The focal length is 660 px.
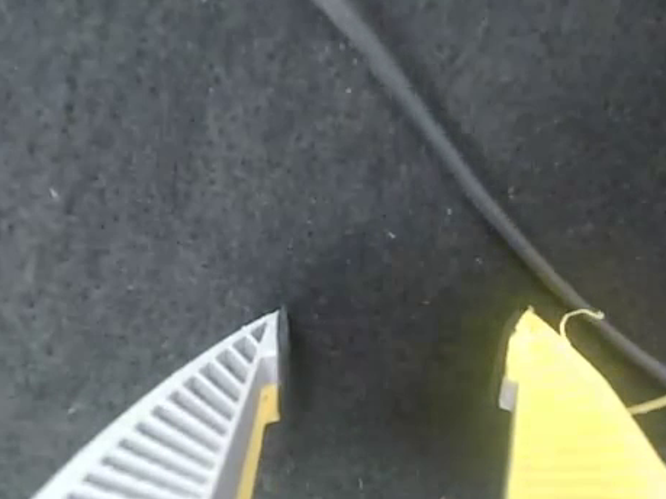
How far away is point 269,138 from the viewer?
108 mm

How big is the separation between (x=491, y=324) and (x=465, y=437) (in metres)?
0.022

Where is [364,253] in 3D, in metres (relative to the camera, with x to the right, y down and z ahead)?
(0.005, 0.001, 0.113)

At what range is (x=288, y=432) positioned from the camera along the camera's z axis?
0.395 feet

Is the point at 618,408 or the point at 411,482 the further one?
the point at 411,482

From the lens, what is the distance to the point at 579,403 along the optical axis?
0.313ft

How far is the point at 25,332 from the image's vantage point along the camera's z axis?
115 millimetres

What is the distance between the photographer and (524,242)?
0.113m

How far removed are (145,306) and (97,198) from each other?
0.020 meters

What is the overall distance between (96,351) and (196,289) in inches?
0.82

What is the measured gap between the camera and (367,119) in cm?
10.7

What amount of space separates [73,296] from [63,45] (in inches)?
1.61

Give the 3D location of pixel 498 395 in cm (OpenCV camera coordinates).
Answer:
(3.0, 2.6, 11.9)

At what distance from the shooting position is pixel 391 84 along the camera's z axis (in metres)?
0.106

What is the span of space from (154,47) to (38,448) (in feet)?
0.240

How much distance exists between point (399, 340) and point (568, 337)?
3.0 cm

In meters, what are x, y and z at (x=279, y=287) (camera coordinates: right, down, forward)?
(-0.009, 0.007, 0.114)

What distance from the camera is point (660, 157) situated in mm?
110

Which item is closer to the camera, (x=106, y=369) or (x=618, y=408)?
(x=618, y=408)

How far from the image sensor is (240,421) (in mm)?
92
